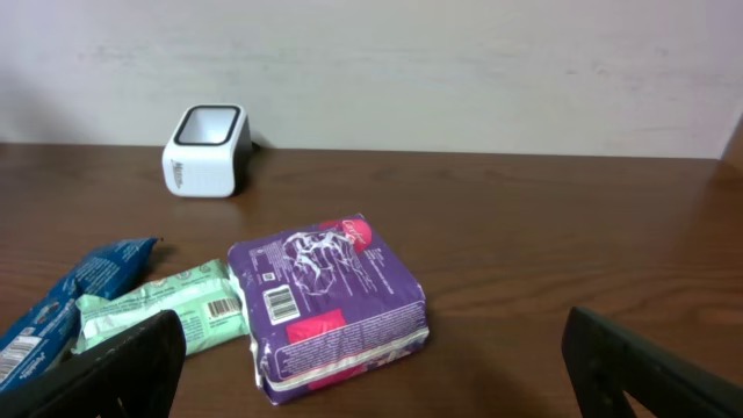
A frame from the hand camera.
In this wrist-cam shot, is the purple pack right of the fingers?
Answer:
no
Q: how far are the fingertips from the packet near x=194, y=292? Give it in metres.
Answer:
0.239 m
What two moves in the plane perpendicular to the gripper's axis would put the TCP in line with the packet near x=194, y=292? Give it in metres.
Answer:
0.135 m to the left, 0.109 m down
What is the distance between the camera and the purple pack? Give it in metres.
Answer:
0.252 m
